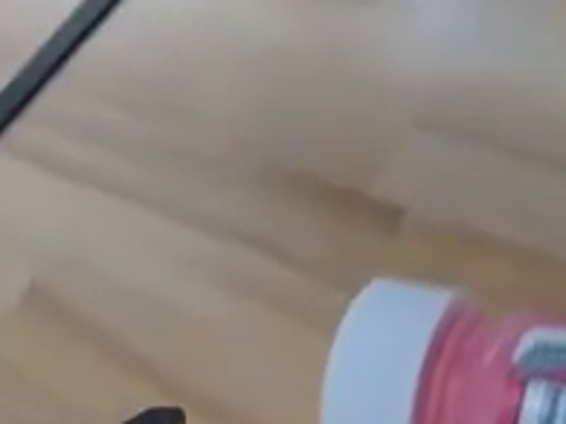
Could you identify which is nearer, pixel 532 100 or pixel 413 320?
pixel 413 320

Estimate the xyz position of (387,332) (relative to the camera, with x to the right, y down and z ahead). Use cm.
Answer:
(1.9, 2.2, 17.2)

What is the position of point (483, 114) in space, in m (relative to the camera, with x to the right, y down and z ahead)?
(0.052, -0.025, 0.243)

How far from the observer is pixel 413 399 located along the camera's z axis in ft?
0.537

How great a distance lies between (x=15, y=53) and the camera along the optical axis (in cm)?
31.8

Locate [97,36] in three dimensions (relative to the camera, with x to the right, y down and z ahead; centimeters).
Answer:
(-5.8, -5.5, 31.1)

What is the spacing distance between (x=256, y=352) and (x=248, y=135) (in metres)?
0.070

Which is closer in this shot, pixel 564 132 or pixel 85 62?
pixel 564 132

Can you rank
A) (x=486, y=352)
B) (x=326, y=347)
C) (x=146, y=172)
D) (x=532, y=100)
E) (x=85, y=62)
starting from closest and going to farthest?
1. (x=486, y=352)
2. (x=326, y=347)
3. (x=532, y=100)
4. (x=146, y=172)
5. (x=85, y=62)

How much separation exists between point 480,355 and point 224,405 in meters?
0.072

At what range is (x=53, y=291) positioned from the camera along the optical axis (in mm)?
248

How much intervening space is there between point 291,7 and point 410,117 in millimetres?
64

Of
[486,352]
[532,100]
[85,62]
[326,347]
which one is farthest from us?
[85,62]

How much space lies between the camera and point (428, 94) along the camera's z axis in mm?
253

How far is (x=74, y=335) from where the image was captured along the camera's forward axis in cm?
23.8

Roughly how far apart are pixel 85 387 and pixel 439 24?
0.452ft

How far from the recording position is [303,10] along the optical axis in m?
0.290

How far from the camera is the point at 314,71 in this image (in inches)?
10.69

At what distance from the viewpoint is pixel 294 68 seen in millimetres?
275

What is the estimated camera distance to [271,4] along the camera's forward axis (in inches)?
11.66

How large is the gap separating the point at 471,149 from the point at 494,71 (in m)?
0.027

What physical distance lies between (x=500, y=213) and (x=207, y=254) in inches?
2.90

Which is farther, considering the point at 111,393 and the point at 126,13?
the point at 126,13
